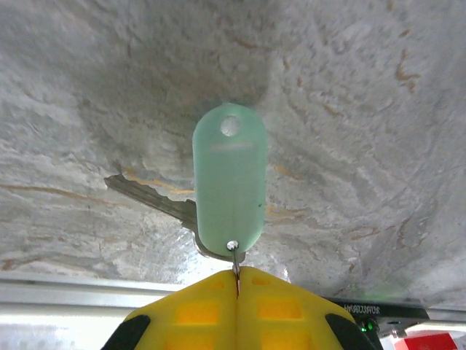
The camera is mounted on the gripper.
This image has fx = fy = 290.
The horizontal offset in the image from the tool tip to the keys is 0.1 inches left.
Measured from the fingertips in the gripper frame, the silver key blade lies 1.3 inches left, 0.7 inches up and 0.9 inches forward.
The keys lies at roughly 3.4 inches from the camera.
